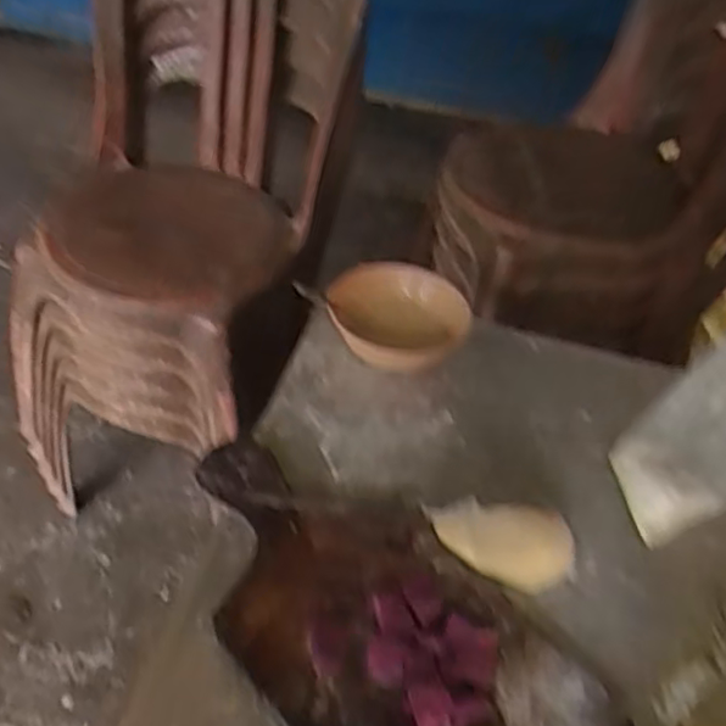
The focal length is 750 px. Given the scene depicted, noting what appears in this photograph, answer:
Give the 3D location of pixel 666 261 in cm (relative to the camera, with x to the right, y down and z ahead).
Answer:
(41.6, -13.9, 105.4)

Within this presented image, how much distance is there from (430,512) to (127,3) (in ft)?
3.322

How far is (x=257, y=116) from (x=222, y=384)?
0.535m

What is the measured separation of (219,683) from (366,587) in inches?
4.96

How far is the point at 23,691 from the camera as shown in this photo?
1.223 m

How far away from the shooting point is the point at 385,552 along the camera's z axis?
0.598 metres

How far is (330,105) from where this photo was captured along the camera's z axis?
1155mm

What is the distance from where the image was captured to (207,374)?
3.543 feet

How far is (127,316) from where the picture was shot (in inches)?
40.95

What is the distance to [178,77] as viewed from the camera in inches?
50.68

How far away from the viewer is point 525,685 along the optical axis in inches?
20.85

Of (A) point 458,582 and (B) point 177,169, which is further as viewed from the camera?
(B) point 177,169

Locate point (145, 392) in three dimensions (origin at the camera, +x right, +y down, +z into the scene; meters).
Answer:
(-0.332, 0.046, 1.139)

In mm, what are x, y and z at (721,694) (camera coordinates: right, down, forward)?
(221, 205, 465)

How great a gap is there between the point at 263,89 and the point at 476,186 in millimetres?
415

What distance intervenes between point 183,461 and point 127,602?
12.71 inches

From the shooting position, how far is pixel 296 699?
0.512m

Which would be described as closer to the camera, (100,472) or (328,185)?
(328,185)

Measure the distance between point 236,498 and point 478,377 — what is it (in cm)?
27.6

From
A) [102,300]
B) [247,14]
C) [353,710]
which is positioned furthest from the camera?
[247,14]

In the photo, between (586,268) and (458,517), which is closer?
(458,517)

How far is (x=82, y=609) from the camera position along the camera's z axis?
1.352 meters

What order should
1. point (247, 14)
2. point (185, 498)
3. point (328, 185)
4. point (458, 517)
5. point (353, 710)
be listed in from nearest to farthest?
point (353, 710)
point (458, 517)
point (247, 14)
point (328, 185)
point (185, 498)
